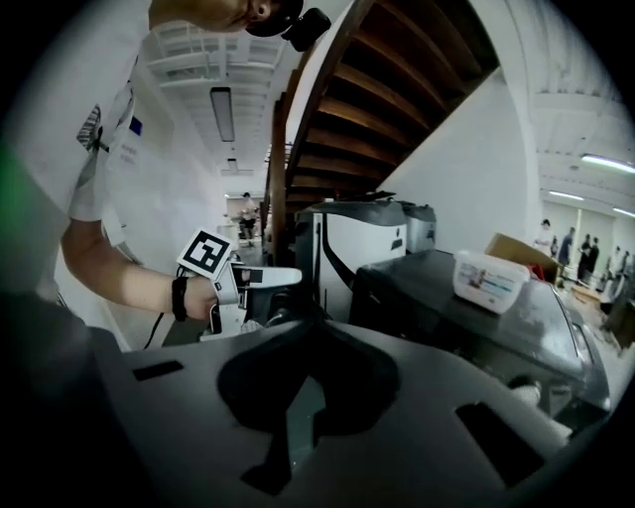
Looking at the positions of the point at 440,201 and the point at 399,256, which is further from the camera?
the point at 440,201

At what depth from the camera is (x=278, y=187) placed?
1.475 m

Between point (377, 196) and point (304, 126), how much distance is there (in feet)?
2.579

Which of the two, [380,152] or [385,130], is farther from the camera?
[380,152]

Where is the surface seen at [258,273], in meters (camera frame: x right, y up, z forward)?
(-0.081, -0.034, 0.196)

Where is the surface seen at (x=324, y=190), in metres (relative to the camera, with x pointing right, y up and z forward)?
(0.093, 0.730, 1.806)

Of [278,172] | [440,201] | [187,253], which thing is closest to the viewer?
[187,253]

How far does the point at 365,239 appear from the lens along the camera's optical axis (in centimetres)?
65.2

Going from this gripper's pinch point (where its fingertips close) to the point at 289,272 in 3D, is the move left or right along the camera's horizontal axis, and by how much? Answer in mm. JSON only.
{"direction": "left", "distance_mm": 33}

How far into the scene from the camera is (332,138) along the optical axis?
112.7cm

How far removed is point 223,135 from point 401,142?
2.328 metres

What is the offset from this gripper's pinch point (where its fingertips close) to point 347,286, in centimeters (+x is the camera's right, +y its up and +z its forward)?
(15.6, -13.1, 60.9)

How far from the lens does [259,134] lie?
2.258 metres

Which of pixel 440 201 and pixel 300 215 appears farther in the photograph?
pixel 440 201

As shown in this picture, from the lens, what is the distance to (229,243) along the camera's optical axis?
19.2 centimetres

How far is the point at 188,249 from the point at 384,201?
76.5cm

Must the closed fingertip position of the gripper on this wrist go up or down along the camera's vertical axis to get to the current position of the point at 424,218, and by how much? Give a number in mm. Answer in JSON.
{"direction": "up", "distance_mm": 297}

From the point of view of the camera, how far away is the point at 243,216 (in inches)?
162.86

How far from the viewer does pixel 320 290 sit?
33.52 inches

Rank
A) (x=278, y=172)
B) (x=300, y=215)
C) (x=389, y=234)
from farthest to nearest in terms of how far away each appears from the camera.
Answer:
(x=278, y=172) > (x=300, y=215) > (x=389, y=234)

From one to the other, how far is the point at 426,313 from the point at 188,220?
8.566ft

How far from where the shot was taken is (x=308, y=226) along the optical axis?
0.881 m

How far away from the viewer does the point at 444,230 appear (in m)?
1.149

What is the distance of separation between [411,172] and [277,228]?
62.79 inches

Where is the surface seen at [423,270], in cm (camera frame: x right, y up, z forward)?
(33.0, -6.7, 40.8)

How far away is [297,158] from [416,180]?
4.064 feet

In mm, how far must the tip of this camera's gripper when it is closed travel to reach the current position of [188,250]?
186
